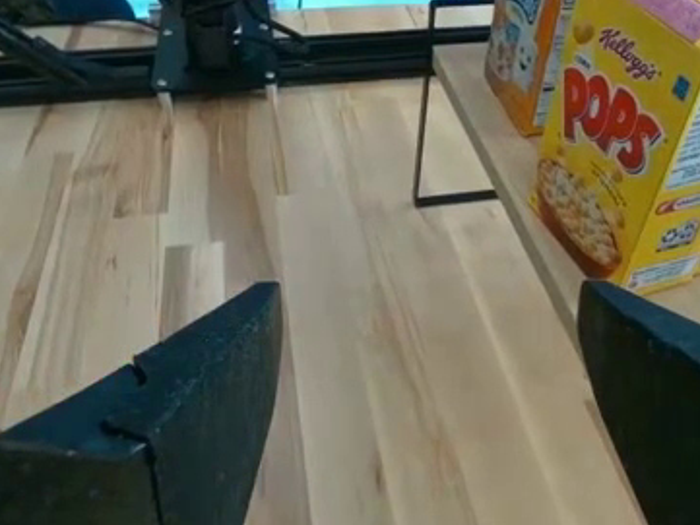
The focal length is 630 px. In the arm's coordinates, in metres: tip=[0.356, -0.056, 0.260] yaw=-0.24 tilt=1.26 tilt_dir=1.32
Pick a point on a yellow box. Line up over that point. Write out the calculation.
Yellow box: pixel (683, 53)
Where the gripper would land: below the image
Gap right in the image ≈ 0.086 m
Gap up in the image ≈ 0.114 m
Image right, in the arm's axes = (cos(yaw), sin(yaw)) = (cos(-0.24), sin(-0.24)) = (0.971, -0.238)
Image up, in the arm's axes = (-sin(yaw), cos(yaw)) = (0.238, 0.971)
Move = gap right × image right + gap up × image up = 0.086 × (0.971, -0.238) + 0.114 × (0.238, 0.971) = (0.111, 0.090) m
Goal = tip + move = (0.356, -0.056) + (0.111, 0.090) = (0.467, 0.034) m
Length of the move = √(0.111² + 0.090²) = 0.143 m
Lined up to begin with (within 0.02 m)? 0.143 ≥ 0.02, so no
